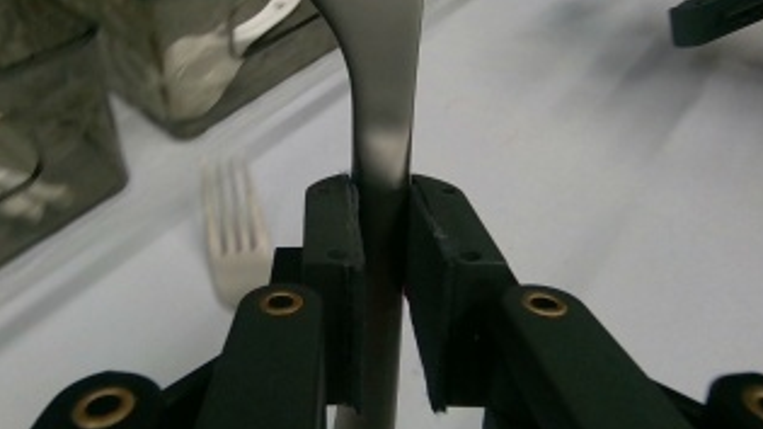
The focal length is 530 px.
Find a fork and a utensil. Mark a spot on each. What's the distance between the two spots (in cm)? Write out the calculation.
Fork: pixel (238, 250), depth ≈ 21.7 cm
Utensil: pixel (204, 59), depth ≈ 23.4 cm
Gap across the image ≈ 8.5 cm
Depth gap = 23.4 − 21.7 = 1.7 cm
Straight-line distance = √(gap across the image² + depth gap²) = √(8.5² + 1.7²) = 8.7 cm
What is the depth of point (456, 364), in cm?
7.4
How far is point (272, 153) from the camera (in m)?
0.255
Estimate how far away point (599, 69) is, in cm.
32.8
